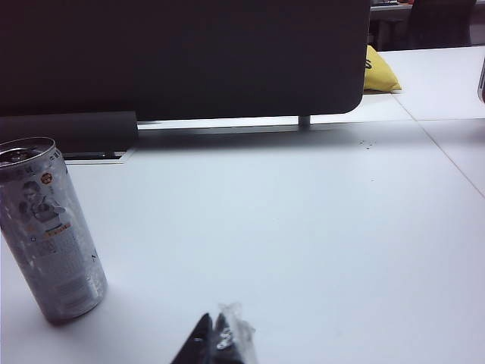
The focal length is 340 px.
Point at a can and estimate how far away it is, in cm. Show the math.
Location: (50, 228)
Endpoints: (13, 141), (76, 318)
Size in the image = √((76 − 13)² + (318 − 141)²) = 188 px
Physical size ≈ 15.2 cm
Depth = focal length × physical size / size in the image = 340 × 15.2 / 188 = 27.5 cm
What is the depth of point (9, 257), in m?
0.374
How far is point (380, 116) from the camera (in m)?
0.674
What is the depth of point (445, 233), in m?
0.355
